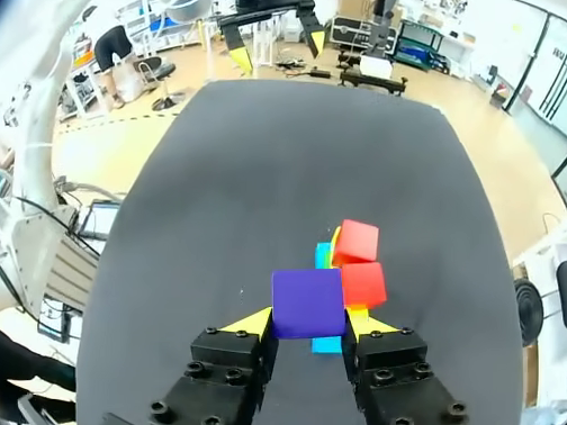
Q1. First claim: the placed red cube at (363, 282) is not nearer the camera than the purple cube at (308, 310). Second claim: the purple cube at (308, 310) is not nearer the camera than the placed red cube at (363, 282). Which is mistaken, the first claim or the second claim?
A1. The second claim

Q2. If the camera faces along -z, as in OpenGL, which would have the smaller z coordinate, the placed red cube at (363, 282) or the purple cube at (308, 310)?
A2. The placed red cube

